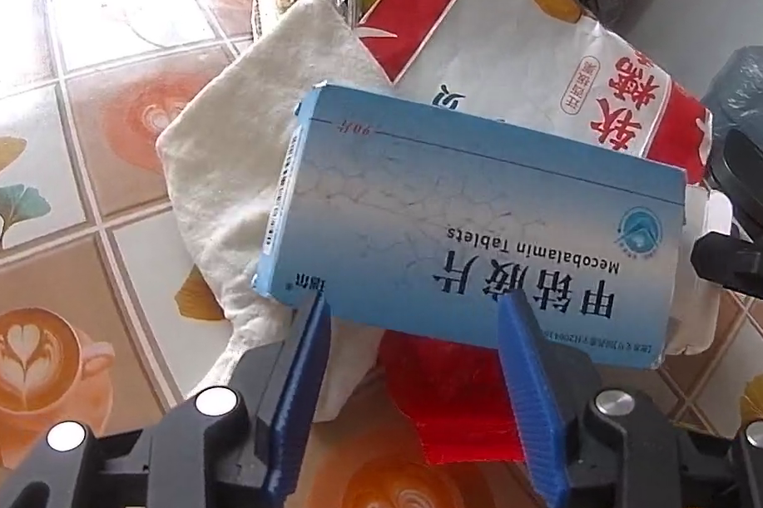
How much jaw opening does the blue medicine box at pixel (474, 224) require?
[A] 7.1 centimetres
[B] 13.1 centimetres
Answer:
A
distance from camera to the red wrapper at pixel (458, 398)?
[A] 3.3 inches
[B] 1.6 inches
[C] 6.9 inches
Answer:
C
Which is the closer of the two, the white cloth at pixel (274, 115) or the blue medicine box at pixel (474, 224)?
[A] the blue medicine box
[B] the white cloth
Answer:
A
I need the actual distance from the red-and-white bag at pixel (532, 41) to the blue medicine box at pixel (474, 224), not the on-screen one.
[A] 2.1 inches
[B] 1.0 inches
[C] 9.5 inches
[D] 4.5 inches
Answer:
D
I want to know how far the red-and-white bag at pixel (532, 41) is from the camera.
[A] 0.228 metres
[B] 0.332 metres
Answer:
A
